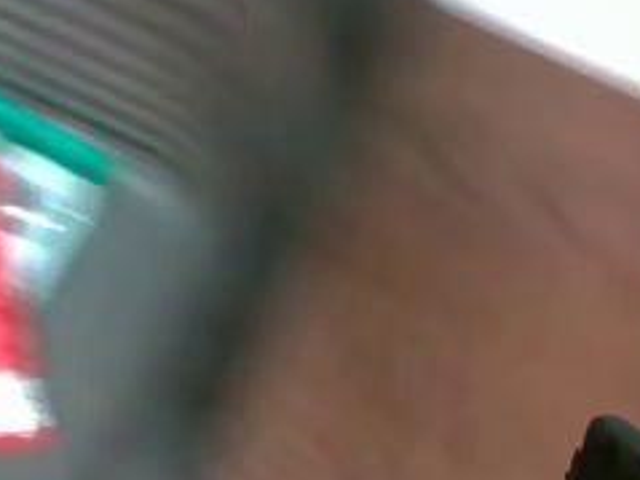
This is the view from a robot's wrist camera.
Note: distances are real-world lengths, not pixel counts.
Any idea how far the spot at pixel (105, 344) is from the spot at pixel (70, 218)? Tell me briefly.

They're about 7.1 cm apart.

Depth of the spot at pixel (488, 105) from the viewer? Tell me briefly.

It's 58.3 cm away.

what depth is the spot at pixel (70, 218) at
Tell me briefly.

Estimated at 46.7 cm.

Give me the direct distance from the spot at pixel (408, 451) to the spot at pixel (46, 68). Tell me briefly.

~28.9 cm

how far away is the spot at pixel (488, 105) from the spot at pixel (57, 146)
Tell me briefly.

They're about 28.2 cm apart.

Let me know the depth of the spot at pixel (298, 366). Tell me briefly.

The spot at pixel (298, 366) sits about 50.8 cm away.

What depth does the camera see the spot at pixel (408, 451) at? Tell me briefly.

It's about 50.6 cm away.

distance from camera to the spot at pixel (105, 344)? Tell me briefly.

About 45.5 cm from the camera.

